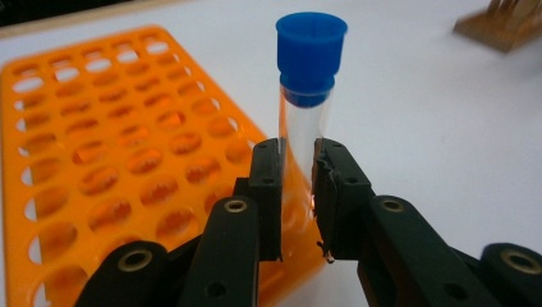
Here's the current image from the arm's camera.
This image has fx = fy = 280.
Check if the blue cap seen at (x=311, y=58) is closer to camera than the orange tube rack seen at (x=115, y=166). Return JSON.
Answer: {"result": true}
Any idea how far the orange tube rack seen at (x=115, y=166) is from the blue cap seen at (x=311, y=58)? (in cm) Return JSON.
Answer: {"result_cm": 12.6}
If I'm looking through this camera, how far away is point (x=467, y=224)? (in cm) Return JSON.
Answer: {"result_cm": 17.3}
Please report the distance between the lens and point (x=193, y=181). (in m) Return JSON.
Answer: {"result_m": 0.138}
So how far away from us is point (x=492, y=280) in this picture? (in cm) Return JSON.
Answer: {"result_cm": 5.4}
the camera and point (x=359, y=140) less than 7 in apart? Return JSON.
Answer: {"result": false}
